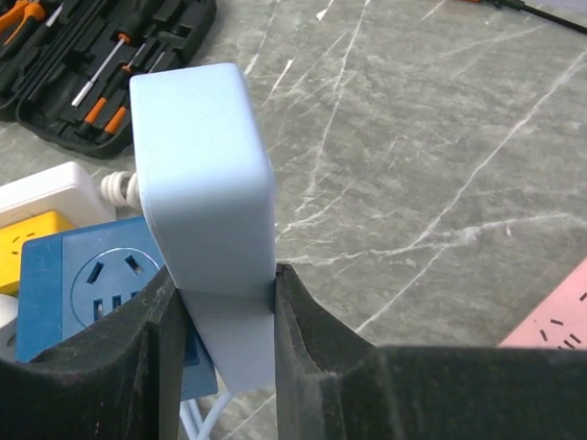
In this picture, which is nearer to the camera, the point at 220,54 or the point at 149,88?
the point at 149,88

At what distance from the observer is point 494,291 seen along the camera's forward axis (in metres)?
0.376

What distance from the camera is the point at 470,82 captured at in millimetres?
457

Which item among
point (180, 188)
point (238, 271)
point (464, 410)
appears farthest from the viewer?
point (238, 271)

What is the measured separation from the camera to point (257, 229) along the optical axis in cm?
10.0

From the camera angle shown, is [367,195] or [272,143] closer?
[367,195]

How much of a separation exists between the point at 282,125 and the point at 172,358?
0.386m

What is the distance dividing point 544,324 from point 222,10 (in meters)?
0.463

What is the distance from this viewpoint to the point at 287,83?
18.89 inches

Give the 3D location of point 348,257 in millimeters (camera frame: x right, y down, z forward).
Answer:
(46, 32, 399)

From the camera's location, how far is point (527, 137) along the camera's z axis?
427 millimetres

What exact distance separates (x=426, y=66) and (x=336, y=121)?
0.110 meters

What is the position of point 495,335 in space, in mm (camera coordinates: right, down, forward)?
(154, 88, 362)

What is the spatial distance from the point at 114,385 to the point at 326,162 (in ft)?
1.291

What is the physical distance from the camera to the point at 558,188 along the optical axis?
0.404m

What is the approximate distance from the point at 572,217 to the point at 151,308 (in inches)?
15.54

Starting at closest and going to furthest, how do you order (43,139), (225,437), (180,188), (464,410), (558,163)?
(464,410)
(180,188)
(225,437)
(558,163)
(43,139)

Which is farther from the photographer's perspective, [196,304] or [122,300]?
[122,300]

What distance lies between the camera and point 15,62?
51.0cm

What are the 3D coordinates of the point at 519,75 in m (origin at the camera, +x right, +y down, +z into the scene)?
(0.216, -0.139, 0.453)

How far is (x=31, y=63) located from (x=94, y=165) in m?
0.168

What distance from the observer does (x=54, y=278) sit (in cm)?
14.9

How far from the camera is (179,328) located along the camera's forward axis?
0.336ft
